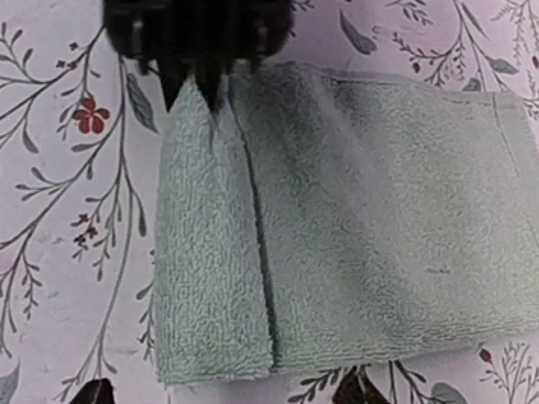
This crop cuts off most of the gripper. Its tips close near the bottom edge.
hmm, the towel at pixel (x=349, y=219)... left of my hand or right? right
How far is the towel at pixel (x=349, y=219) in front of your fingers, counting only the direction they point? Round it. Spell it out. eleven centimetres
